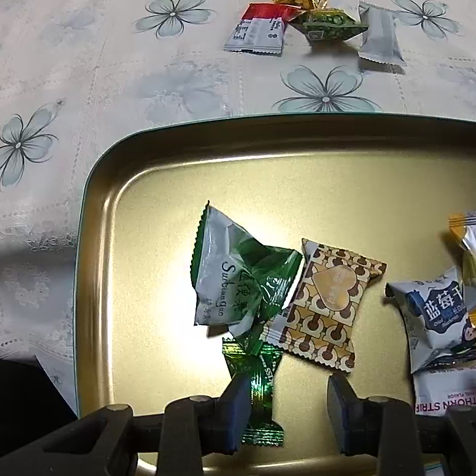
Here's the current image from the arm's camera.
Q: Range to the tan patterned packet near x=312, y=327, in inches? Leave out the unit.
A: 8.0
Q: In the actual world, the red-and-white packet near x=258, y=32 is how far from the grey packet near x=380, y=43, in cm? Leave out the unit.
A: 10.1
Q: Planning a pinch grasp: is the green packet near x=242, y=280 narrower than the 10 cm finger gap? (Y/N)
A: Y.
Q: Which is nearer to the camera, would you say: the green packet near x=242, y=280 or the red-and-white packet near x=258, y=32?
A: green packet
